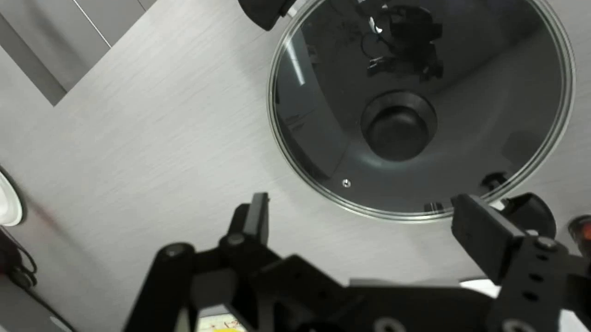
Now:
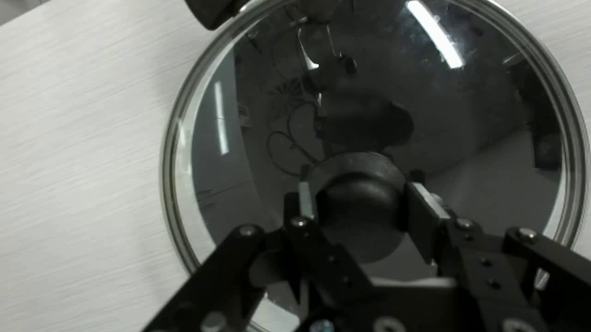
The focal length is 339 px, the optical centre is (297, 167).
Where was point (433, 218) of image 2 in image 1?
on the gripper
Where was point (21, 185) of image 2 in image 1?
[168, 146]
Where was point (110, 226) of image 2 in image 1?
[232, 166]
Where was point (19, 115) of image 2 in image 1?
[153, 99]
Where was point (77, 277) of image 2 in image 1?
[220, 200]
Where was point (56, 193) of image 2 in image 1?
[192, 148]
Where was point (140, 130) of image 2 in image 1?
[236, 96]
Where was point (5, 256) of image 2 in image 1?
[172, 192]
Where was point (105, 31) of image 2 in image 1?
[192, 24]
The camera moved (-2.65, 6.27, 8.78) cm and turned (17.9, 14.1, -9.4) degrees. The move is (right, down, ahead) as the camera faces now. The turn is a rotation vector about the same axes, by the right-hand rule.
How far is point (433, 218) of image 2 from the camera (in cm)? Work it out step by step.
Same point in image 1: it moves with the camera, so can't triangulate
Estimated depth ≈ 13.5 cm
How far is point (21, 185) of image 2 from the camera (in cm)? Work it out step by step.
Same point in image 1: (168, 146)
Lens distortion: small
Without the rotation = (168, 146) rotated by (-17.9, -14.1, 9.4) degrees = (53, 226)
Shift in y = 226 - 185 = 41 px
Pixels from centre = 226 - 167 = 59 px
Depth = (focal length · move down - pixels from centre · move ahead) / shift = (339 · 6.27 - 59 · 8.78) / 41 = (2125.53 - 518.02) / 41 = 1607.51 / 41 = 39.2 cm
